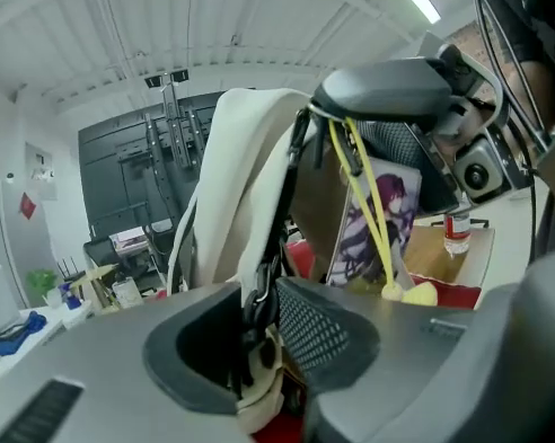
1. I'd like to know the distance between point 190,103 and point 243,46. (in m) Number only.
2.03
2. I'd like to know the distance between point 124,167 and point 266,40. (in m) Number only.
2.72
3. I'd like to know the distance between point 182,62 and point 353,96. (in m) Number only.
3.02
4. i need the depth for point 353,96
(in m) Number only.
0.07
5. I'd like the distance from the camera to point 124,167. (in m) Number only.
0.73
